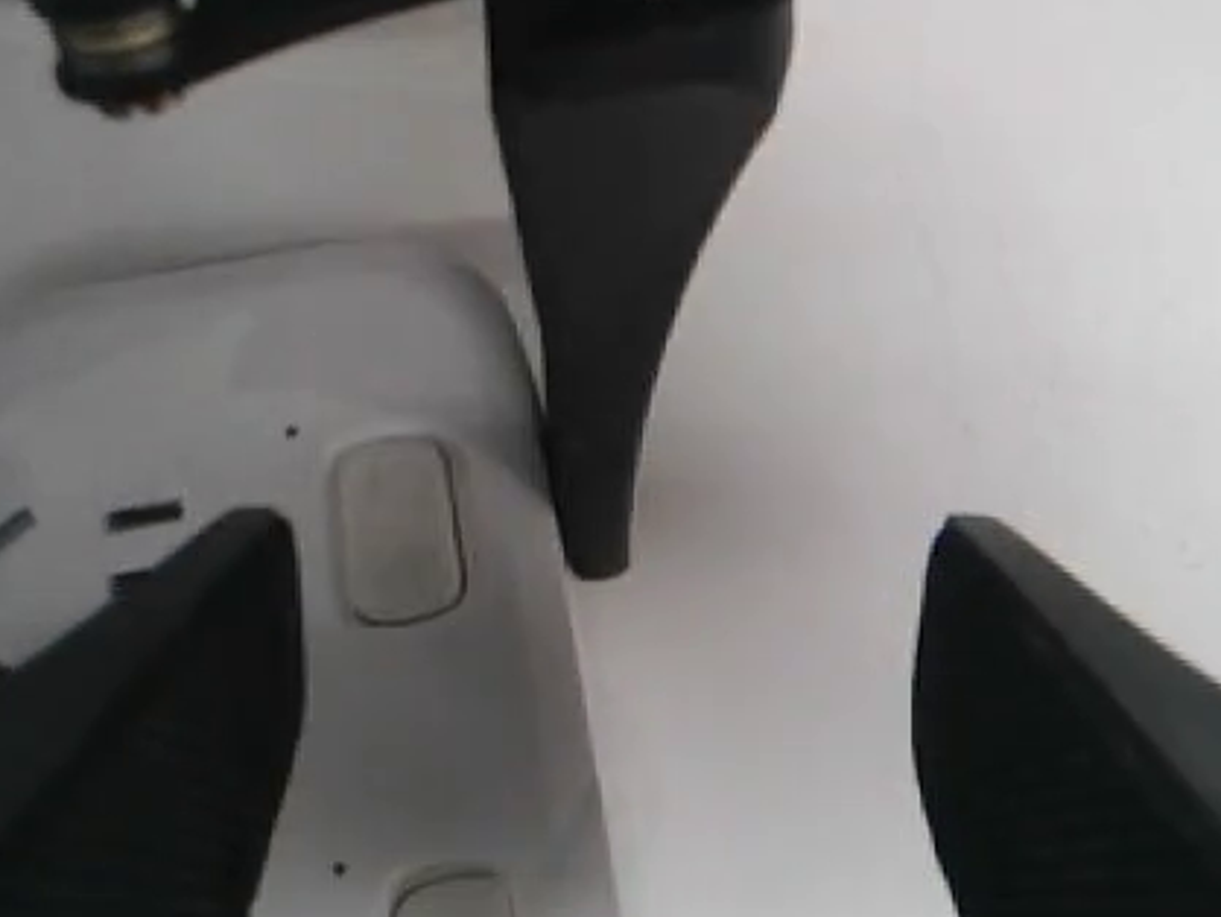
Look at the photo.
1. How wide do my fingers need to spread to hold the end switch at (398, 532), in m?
Close to 0.013 m.
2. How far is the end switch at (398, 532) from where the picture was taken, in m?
0.150 m, roughly.
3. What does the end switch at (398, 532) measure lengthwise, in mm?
Probably 19 mm.
